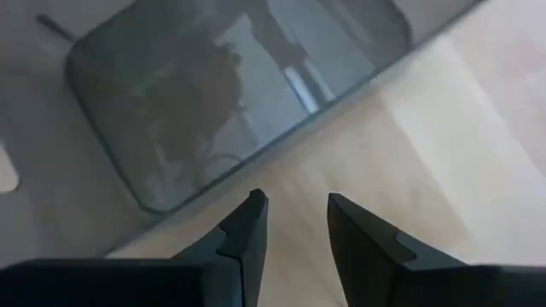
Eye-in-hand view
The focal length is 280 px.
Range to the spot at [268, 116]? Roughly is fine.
About 15 cm

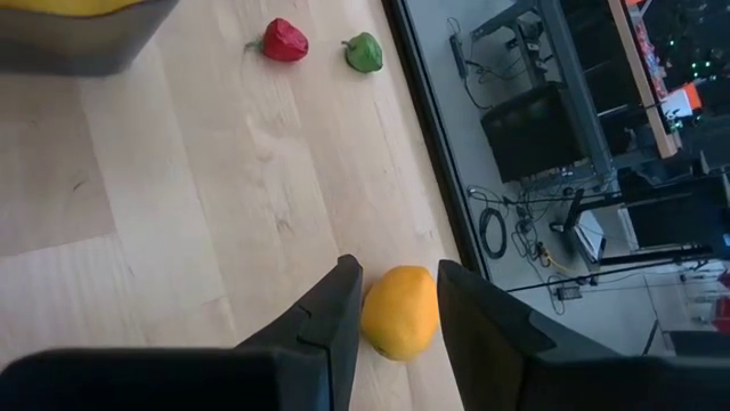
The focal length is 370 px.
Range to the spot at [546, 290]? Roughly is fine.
About 247 cm

